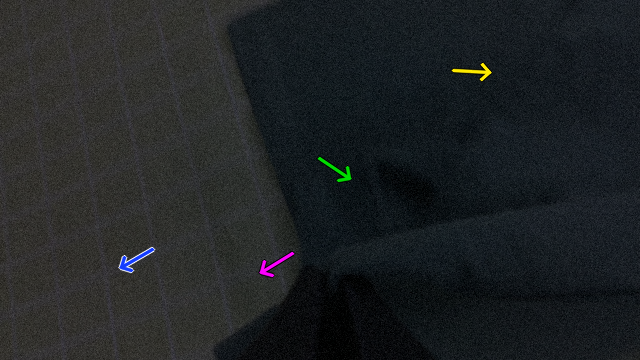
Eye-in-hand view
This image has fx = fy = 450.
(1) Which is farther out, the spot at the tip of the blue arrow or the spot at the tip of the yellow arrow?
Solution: the spot at the tip of the blue arrow
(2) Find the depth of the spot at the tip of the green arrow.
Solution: about 306 millimeters
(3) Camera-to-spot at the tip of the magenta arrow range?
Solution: about 310 millimeters
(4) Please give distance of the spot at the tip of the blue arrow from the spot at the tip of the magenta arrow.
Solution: about 118 millimeters
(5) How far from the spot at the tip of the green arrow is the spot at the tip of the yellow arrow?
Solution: about 113 millimeters
